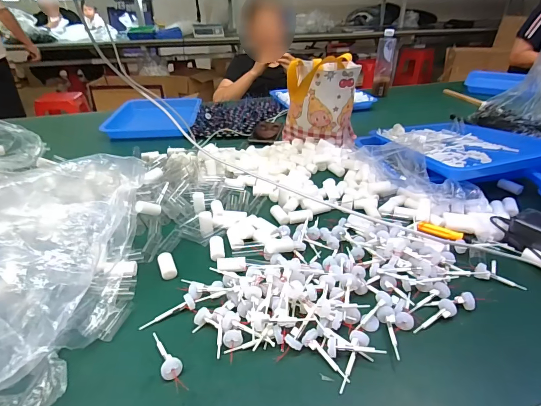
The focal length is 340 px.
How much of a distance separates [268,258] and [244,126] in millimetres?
613

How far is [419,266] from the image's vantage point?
18.40 inches

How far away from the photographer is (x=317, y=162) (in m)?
0.777

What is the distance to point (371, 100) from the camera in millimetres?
1197

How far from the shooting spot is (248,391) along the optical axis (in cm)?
33.7

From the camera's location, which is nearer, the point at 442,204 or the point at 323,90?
the point at 442,204

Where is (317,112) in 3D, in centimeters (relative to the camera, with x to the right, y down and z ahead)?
(11.5, -22.1, 84.3)

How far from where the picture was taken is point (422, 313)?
41.7cm

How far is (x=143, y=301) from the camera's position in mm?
449

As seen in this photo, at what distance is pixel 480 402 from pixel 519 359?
0.083 metres

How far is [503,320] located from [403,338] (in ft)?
0.458

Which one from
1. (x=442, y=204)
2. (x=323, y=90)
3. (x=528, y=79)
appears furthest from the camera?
(x=528, y=79)

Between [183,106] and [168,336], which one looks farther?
[183,106]

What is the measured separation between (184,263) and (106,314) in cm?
12.7

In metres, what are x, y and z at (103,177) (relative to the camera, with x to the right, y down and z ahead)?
(-0.216, -0.032, 0.441)

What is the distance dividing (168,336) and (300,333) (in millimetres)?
152

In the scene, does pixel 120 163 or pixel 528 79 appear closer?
pixel 120 163

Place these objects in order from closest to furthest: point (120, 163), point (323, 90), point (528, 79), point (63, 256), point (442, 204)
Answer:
1. point (63, 256)
2. point (120, 163)
3. point (442, 204)
4. point (323, 90)
5. point (528, 79)

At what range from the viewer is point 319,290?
1.411 feet

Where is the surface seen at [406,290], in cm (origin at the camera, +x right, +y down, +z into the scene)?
(17.8, 11.4, 44.9)

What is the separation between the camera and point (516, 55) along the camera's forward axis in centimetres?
177.2

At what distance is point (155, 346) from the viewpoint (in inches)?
15.15

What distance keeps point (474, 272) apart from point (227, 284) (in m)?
0.341
